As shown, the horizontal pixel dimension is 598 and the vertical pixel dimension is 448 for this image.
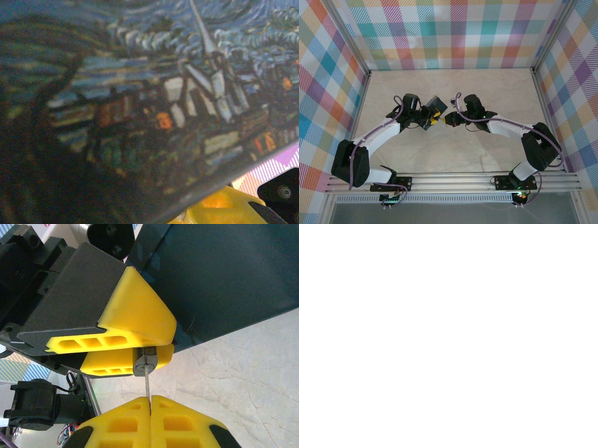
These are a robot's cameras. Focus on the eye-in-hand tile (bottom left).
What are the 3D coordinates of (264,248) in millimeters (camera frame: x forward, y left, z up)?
(68, -44, 33)

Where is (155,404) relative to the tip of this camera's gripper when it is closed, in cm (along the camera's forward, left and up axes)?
(-1.4, -0.2, 0.6)

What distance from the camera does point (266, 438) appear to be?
175 millimetres

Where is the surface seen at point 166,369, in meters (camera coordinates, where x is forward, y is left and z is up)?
(0.288, -0.031, -0.052)

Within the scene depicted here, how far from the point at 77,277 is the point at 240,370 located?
197mm

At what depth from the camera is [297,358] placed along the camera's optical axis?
0.175m

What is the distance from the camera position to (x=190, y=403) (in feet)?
0.796

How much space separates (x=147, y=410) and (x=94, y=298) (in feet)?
0.178

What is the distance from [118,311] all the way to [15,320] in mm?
56

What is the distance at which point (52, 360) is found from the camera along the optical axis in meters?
0.121

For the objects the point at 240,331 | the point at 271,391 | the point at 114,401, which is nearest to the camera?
the point at 271,391

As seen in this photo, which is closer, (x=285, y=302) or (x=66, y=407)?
(x=285, y=302)

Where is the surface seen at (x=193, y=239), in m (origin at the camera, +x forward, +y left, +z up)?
(0.078, -0.020, 0.042)

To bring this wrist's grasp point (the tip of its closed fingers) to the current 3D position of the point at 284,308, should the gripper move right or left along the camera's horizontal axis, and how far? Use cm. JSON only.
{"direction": "right", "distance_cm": 5.8}

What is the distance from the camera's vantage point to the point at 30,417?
324 millimetres

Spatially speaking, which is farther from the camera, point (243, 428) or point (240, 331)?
point (240, 331)

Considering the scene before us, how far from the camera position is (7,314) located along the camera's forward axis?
0.297 ft

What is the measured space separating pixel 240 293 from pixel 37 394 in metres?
0.385

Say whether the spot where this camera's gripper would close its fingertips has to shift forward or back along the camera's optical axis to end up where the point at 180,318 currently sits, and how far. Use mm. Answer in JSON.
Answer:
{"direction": "forward", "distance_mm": 22}

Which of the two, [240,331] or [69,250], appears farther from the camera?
[240,331]

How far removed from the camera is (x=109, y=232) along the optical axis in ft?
0.470

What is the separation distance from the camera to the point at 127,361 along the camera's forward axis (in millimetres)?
116

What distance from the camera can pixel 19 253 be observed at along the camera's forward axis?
8.8 cm

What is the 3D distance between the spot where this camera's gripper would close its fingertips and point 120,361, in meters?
0.036

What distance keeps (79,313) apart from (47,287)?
3.2cm

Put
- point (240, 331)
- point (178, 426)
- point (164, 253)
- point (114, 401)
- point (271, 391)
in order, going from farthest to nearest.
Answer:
point (114, 401), point (240, 331), point (271, 391), point (164, 253), point (178, 426)
